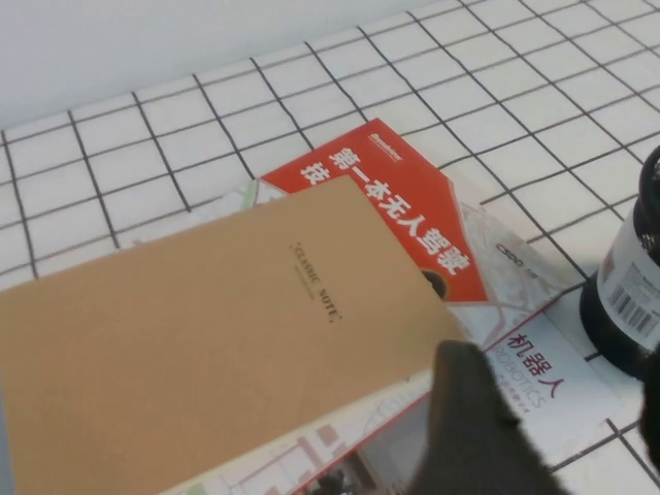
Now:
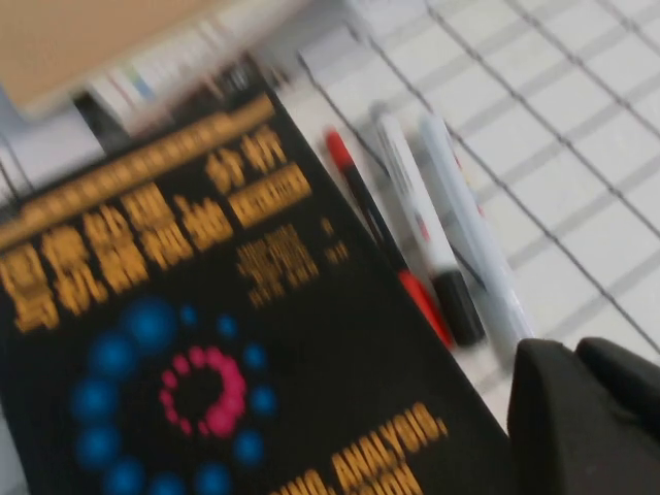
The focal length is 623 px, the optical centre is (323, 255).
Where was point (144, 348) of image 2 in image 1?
out of view
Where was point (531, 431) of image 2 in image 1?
on the gripper
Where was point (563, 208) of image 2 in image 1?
out of view
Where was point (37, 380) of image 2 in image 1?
out of view
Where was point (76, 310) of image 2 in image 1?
out of view
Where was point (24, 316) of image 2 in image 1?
out of view
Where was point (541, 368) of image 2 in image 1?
on the gripper
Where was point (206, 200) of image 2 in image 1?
out of view
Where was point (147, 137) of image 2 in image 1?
out of view
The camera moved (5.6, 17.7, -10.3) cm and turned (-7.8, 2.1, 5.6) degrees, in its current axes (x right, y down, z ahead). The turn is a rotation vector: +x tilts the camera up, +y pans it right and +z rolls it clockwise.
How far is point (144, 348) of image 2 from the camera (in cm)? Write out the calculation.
In image 1: out of view, so can't triangulate
Depth: about 27.6 cm
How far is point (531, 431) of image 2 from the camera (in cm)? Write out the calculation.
In image 1: it moves with the camera, so can't triangulate
Depth: about 10.3 cm
